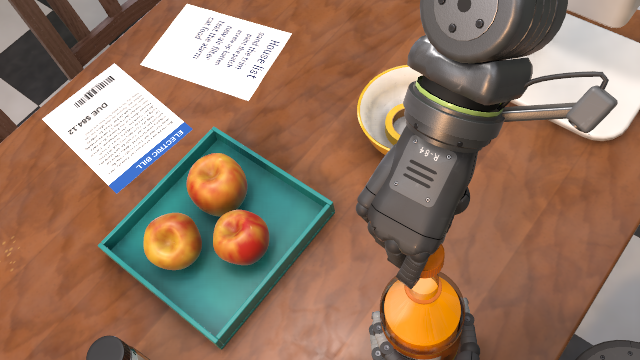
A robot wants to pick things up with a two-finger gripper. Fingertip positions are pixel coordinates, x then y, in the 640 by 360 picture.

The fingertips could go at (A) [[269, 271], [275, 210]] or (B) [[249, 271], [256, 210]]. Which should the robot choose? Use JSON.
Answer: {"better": "B", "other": "slips"}

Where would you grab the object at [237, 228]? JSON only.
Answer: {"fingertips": [[210, 259], [274, 222]]}

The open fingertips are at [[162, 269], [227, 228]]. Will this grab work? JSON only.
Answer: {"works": false, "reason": "slips"}

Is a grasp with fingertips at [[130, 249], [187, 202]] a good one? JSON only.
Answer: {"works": false, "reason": "slips"}

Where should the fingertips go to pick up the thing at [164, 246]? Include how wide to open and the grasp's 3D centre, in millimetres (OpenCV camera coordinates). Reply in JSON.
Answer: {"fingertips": [[143, 267], [203, 220]], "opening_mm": 90, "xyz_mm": [-177, 77, 743]}

